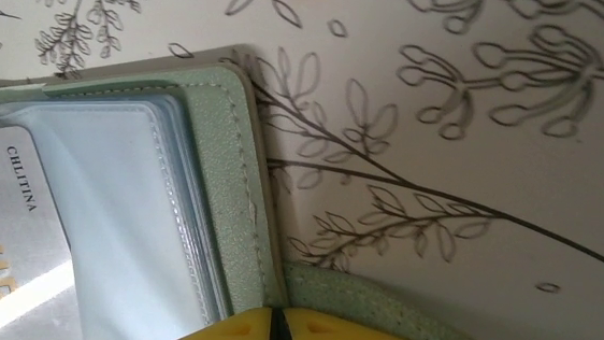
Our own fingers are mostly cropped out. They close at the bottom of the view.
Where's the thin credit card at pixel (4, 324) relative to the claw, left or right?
Looks like left.
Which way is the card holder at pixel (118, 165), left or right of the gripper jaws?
Should be left.
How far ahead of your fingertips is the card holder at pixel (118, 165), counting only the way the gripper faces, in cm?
1.4 centimeters in the pointing direction.
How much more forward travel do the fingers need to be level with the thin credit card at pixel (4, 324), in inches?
The thin credit card at pixel (4, 324) is 0.9 inches ahead.
